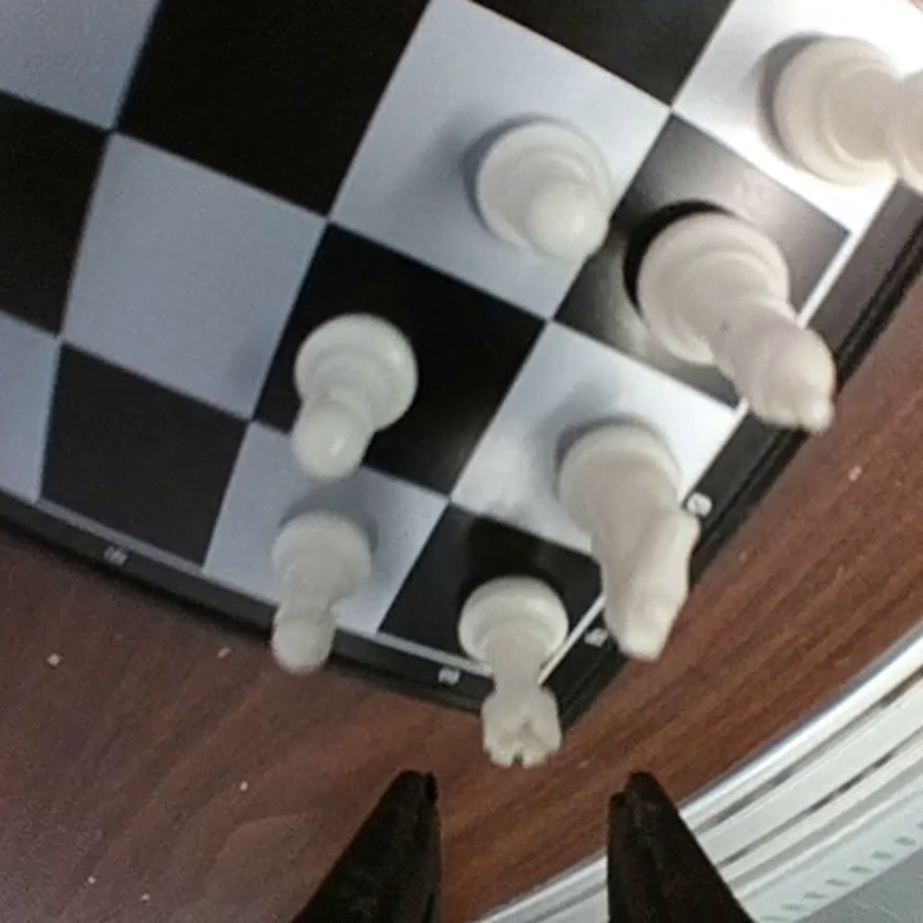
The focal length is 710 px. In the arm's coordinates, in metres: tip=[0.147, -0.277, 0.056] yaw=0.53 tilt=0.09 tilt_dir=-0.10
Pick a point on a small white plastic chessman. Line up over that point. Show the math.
Small white plastic chessman: at (513, 621)
Going straight down, the gripper lands at: (521, 775)
Error right in the picture: about 0.000 m
Error up in the picture: about 0.014 m
Picture right, in the arm's axes = (cos(yaw), sin(yaw)) = (cos(0.53), sin(0.53)) = (0.863, 0.506)
Picture up, in the arm's axes = (-sin(yaw), cos(yaw)) = (-0.506, 0.863)
Move = error right * picture right + error up * picture up = 0.000 * (0.863, 0.506) + 0.014 * (-0.506, 0.863) = (-0.007, 0.012) m
Goal = tip + move = (0.147, -0.277) + (-0.007, 0.012) = (0.140, -0.265) m
Distance to move = sqrt((-0.007)^2 + 0.012^2) = 0.014 m
Lined up before the move (within 0.02 m)? 0.014 < 0.02, so yes
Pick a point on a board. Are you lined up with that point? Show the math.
Board: at (142, 140)
Going straight down, the gripper lands at: (521, 775)
Error right in the picture: about -0.046 m
Error up in the picture: about 0.087 m
Picture right, in the arm's axes = (cos(yaw), sin(yaw)) = (cos(0.53), sin(0.53)) = (0.863, 0.506)
Picture up, in the arm's axes = (-sin(yaw), cos(yaw)) = (-0.506, 0.863)
Move = error right * picture right + error up * picture up = -0.046 * (0.863, 0.506) + 0.087 * (-0.506, 0.863) = (-0.084, 0.052) m
Goal = tip + move = (0.147, -0.277) + (-0.084, 0.052) = (0.063, -0.225) m
Distance to move = sqrt((-0.084)^2 + 0.052^2) = 0.099 m
Lined up (within 0.02 m)? 0.099 >= 0.02, so no
